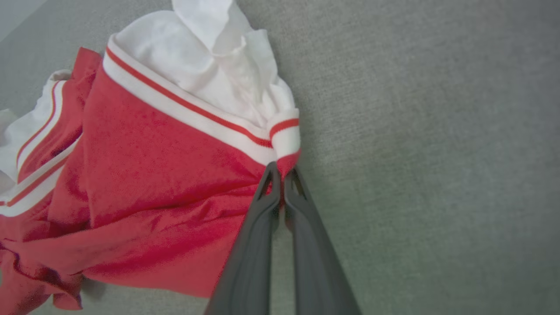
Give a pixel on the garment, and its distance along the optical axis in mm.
[144, 175], 144 mm
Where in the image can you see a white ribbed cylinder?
Not in the image.
